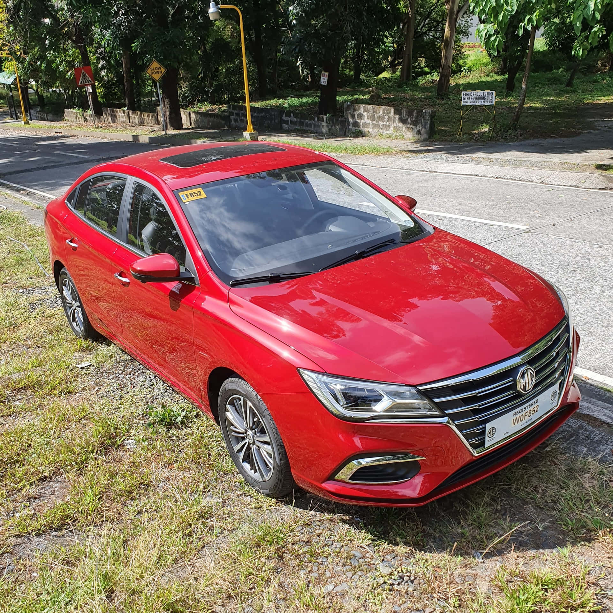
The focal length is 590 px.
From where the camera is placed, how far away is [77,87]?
131 ft

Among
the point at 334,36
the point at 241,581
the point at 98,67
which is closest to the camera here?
the point at 241,581

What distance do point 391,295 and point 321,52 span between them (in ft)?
66.1

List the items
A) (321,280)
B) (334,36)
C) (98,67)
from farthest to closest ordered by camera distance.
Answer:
(98,67)
(334,36)
(321,280)

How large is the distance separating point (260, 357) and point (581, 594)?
175 cm

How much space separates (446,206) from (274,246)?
6.81 metres

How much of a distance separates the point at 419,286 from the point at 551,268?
3.79 m

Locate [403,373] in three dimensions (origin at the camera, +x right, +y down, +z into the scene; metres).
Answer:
(0.43, 0.29, 2.62)

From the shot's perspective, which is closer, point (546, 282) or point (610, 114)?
point (546, 282)

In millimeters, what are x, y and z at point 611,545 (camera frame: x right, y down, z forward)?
(1416, 1111, 2740)

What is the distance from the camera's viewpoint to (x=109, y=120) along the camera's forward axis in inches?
1364

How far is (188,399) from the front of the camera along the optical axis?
4.01m

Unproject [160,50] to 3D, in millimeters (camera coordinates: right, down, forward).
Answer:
(-5769, -10098, 23266)

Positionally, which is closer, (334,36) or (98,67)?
(334,36)

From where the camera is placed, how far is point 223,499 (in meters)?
3.34

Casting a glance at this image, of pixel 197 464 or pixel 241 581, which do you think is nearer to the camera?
pixel 241 581

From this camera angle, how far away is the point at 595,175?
1123 centimetres

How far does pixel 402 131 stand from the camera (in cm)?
1933

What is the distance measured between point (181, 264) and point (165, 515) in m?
1.44

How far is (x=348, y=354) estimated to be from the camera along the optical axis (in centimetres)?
271

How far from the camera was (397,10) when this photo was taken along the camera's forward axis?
83.4 feet

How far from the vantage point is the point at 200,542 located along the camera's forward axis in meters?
3.02

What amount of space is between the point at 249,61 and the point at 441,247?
34.2 metres
